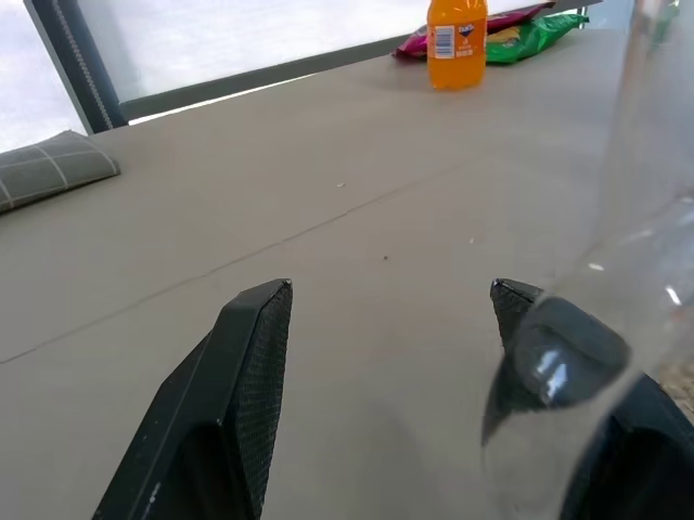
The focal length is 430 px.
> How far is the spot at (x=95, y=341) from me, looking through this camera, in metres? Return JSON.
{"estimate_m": 0.189}
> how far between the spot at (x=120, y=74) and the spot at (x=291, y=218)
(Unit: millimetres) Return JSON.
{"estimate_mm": 543}
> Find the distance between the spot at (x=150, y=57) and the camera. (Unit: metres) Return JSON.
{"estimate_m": 0.648}
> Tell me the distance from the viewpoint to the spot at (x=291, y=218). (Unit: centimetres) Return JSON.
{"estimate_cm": 26.7}
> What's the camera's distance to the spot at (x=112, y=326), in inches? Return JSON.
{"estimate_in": 7.8}
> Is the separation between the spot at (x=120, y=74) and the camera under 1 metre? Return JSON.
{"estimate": true}
